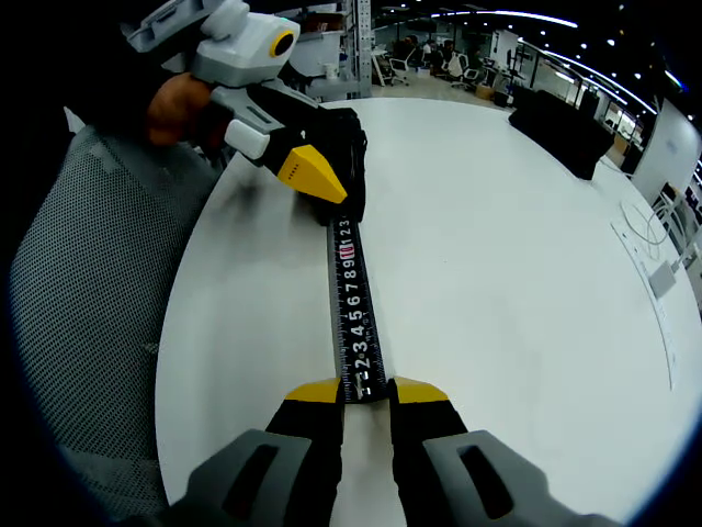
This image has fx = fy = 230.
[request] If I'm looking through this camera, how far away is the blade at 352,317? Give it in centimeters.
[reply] 13.5 cm
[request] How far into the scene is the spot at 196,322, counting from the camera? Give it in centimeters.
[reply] 14.8 cm
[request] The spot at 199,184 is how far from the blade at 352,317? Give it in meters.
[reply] 0.276 m
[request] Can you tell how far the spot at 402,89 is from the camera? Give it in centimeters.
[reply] 291.1 cm
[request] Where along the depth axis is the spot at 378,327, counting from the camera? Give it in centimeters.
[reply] 14.3 cm
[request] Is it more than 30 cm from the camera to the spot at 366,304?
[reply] No
